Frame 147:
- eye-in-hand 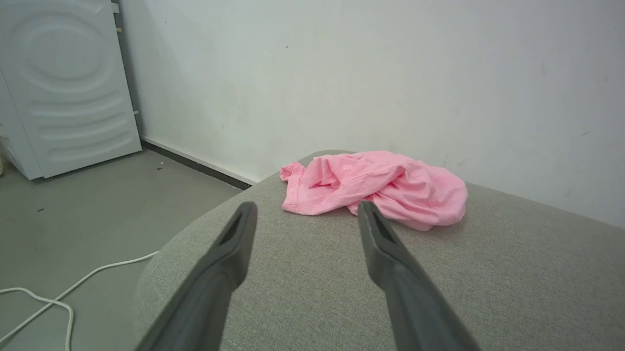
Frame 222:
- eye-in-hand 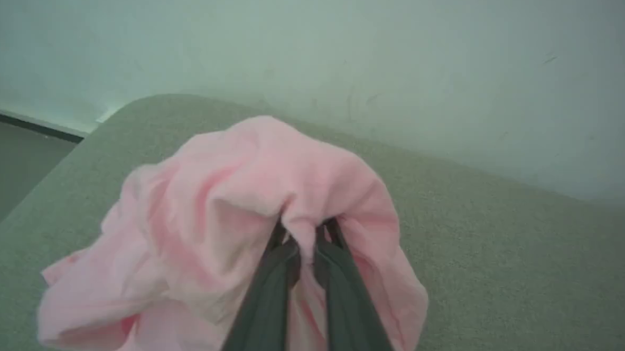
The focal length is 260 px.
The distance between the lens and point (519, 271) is 24 centimetres.
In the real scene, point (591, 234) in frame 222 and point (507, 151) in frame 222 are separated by 17 centimetres, point to point.
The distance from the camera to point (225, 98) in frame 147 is 100 centimetres.
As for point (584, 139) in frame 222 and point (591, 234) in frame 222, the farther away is point (584, 139) in frame 222.
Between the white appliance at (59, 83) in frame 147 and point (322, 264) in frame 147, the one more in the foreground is point (322, 264) in frame 147.
